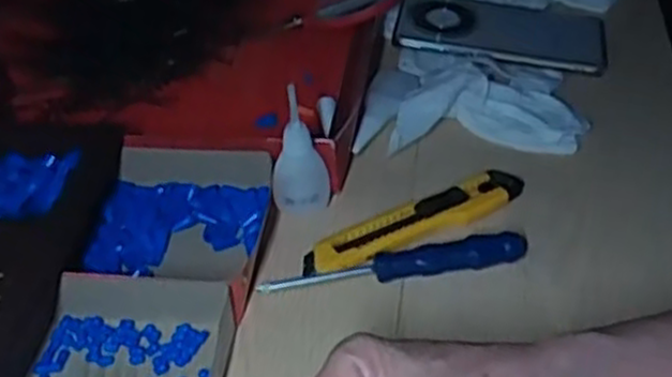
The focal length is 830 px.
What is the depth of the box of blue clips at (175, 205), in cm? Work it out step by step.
Edge pixels: (101, 213), (267, 212)
Actual span across the line of sight: about 10.4 cm
Span in pixels = sqrt((267 - 101)^2 + (213 - 212)^2) = 166 px
Distance = focal length * actual span / span in pixels = 830 * 10.4 / 166 = 52.0 cm
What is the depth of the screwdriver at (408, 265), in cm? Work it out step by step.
Edge pixels: (259, 284), (528, 246)
Actual span across the line of sight: about 16.0 cm
Span in pixels = sqrt((528 - 259)^2 + (284 - 246)^2) = 272 px
Distance = focal length * actual span / span in pixels = 830 * 16.0 / 272 = 48.8 cm
